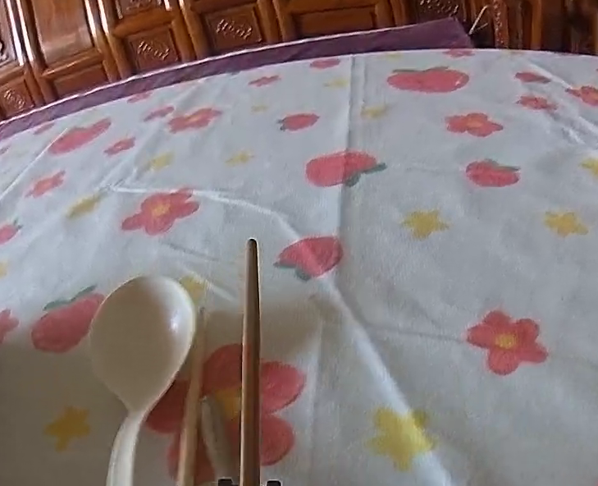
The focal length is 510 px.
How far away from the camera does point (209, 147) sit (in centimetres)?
42.1

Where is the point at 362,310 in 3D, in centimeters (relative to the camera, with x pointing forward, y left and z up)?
(23.0, -2.9, -3.0)

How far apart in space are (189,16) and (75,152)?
82.3 centimetres

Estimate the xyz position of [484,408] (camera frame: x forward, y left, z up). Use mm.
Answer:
(177, -72, -59)

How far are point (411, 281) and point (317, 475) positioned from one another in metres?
0.110

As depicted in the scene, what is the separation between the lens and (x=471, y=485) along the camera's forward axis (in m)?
0.153

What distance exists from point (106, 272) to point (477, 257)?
8.53 inches

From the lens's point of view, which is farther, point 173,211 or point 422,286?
point 173,211

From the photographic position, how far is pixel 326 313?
0.766 ft

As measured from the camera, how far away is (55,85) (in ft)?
4.291

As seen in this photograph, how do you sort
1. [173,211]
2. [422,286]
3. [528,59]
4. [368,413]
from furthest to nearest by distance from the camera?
1. [528,59]
2. [173,211]
3. [422,286]
4. [368,413]

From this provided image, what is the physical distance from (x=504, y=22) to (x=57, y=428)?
2.923 feet

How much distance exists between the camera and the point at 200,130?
456mm

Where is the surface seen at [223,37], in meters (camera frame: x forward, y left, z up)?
(1.193, 0.172, 0.526)

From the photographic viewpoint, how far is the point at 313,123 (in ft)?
1.366

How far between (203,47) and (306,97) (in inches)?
33.69

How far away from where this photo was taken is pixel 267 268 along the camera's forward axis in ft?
0.883

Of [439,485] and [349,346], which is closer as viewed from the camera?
[439,485]

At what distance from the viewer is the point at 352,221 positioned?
11.45 inches

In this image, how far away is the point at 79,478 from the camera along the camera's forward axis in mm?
180

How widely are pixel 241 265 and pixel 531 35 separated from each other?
0.597m

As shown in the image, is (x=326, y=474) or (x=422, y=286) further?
(x=422, y=286)

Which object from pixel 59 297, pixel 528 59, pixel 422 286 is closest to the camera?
pixel 422 286
